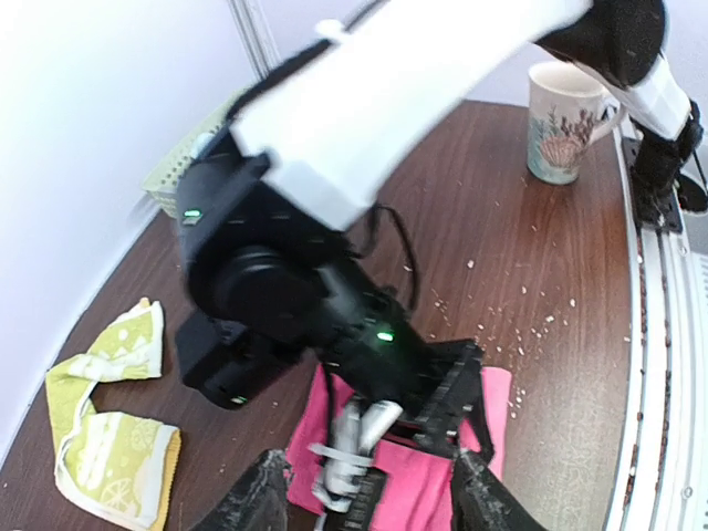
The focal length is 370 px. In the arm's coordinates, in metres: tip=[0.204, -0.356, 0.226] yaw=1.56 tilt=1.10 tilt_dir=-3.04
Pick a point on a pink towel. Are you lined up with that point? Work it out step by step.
Pink towel: pixel (416, 502)
Spot straight below the gripper: (421, 505)
Gap right in the picture ≈ -0.004 m
Gap up in the picture ≈ 0.002 m
Picture right, in the arm's axes = (cos(yaw), sin(yaw)) = (cos(1.56), sin(1.56)) = (0.011, 1.000)
Picture up, in the arm's axes = (-sin(yaw), cos(yaw)) = (-1.000, 0.011)
Move = gap right · picture right + gap up · picture up = -0.004 · (0.011, 1.000) + 0.002 · (-1.000, 0.011) = (-0.002, -0.004) m
Target = tip + move = (0.204, -0.356) + (-0.002, -0.004) = (0.202, -0.360) m
Distance to move = √((-0.002)² + (-0.004)²) = 0.004 m
Lined up (within 0.02 m)? 0.004 < 0.02, so yes
